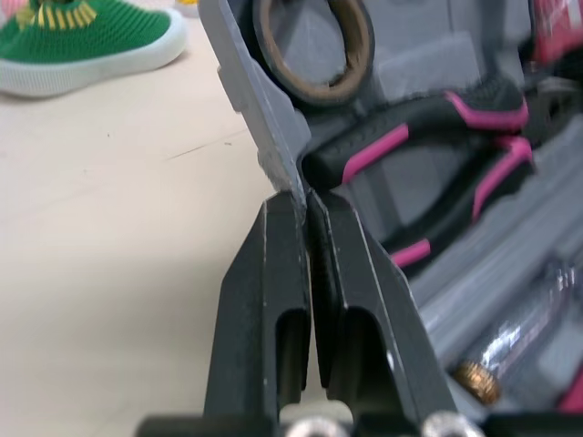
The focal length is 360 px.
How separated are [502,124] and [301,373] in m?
0.120

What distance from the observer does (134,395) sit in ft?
0.394

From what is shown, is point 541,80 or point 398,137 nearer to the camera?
point 398,137

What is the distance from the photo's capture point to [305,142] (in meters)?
0.103

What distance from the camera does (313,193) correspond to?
8.9 centimetres

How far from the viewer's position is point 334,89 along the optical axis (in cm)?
10.7

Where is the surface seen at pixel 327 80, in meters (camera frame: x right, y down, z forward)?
(0.011, -0.043, 0.111)

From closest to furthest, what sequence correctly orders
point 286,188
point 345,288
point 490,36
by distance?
point 345,288, point 286,188, point 490,36

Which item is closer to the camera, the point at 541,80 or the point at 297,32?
the point at 297,32

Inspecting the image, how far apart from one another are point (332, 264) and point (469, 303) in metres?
0.089

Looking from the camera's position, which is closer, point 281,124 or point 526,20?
point 281,124

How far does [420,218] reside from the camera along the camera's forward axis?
0.126 meters

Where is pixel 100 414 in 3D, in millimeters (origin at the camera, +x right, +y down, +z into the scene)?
(-62, 64, 114)

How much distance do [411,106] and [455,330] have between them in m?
0.078

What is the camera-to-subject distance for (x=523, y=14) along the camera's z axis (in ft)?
0.501

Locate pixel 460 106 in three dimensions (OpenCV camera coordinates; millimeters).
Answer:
(57, -38, 119)

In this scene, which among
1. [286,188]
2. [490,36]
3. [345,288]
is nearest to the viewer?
[345,288]

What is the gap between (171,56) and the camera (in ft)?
1.085

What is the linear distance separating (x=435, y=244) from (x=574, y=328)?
0.073 metres

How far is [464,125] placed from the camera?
0.396 feet

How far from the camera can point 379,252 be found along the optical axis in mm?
68

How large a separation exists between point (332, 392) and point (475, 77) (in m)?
0.139

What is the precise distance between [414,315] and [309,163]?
0.168 ft
